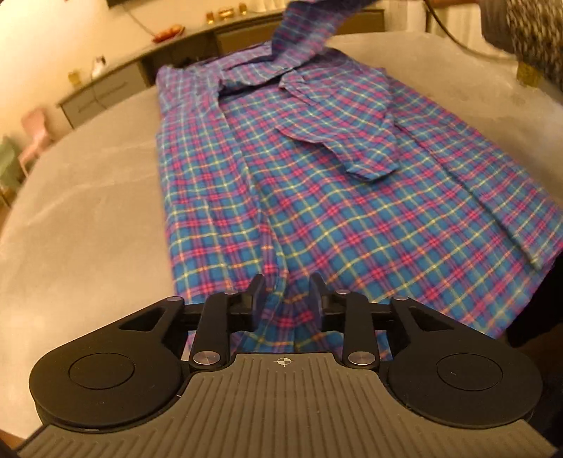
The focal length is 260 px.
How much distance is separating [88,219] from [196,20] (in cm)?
187.5

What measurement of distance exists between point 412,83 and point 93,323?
54.1cm

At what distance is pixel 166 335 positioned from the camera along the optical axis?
72 mm

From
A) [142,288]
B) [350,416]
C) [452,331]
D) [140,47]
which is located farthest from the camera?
[140,47]

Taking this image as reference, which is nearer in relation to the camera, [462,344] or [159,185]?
[462,344]

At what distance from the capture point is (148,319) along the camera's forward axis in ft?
0.27

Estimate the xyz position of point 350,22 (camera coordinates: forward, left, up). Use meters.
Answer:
(1.403, -0.411, 1.423)

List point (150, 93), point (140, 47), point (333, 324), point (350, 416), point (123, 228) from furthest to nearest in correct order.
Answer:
1. point (140, 47)
2. point (150, 93)
3. point (123, 228)
4. point (333, 324)
5. point (350, 416)

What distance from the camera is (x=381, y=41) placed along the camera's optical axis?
0.53 meters

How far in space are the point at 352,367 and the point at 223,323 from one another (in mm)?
43

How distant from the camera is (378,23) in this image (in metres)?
1.44

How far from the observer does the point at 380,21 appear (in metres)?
1.43

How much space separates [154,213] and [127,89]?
5.322ft

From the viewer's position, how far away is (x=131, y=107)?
475 mm

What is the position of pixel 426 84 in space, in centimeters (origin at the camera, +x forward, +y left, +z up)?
(36.8, -23.4, 24.6)

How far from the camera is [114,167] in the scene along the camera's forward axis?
324 millimetres

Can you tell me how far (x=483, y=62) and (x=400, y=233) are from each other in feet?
2.29

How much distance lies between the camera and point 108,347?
0.06 metres

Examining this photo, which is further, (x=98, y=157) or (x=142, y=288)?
(x=98, y=157)

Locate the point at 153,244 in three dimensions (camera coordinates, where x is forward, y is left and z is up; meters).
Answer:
(0.224, 0.129, -0.017)

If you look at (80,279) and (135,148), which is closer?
(80,279)

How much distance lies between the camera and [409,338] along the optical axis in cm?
7.1
